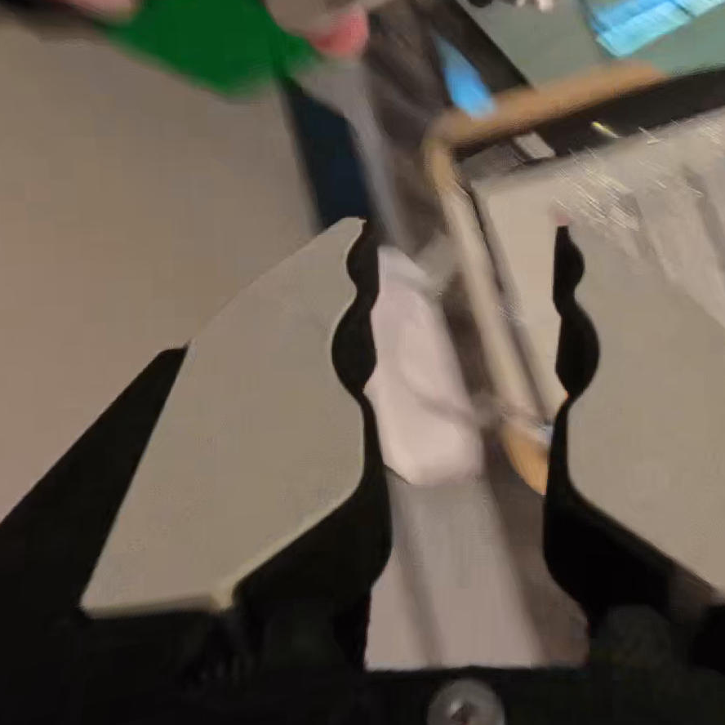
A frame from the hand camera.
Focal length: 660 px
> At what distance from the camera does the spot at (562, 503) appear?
The spot at (562, 503) sits about 7.2 centimeters away.
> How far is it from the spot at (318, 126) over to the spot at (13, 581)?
It's about 65.5 centimeters.
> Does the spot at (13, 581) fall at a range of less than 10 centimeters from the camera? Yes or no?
Yes
